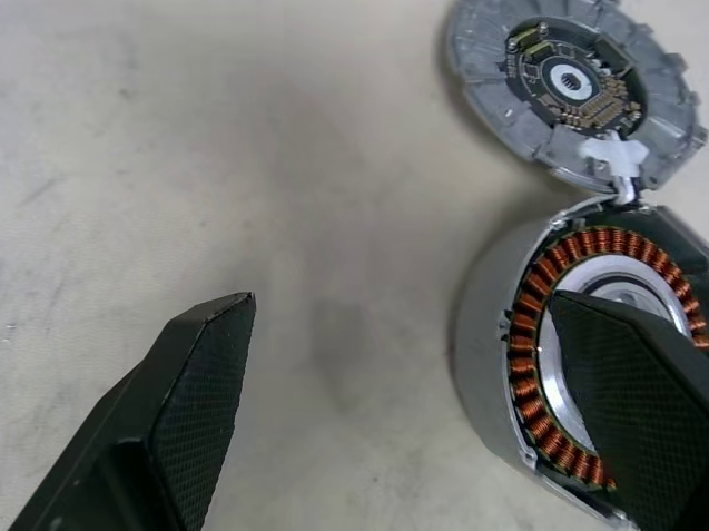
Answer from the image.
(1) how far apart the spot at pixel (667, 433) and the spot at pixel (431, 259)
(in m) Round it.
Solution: About 0.09 m.
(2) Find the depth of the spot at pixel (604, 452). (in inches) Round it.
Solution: About 3 in.
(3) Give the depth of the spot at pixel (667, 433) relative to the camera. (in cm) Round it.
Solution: About 6 cm.
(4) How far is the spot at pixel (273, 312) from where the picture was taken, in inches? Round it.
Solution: About 5 in.
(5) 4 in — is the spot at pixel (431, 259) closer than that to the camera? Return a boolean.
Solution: False
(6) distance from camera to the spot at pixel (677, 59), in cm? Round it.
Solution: About 16 cm.
